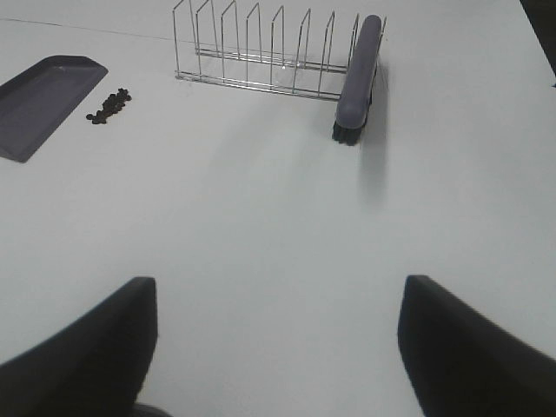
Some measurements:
- relative position of the brush wrt fingertips in gripper coords
[1] 0.100 m left, then 0.016 m up, then 0.421 m forward [2] 0.100 m right, then 0.016 m up, then 0.421 m forward
- 2
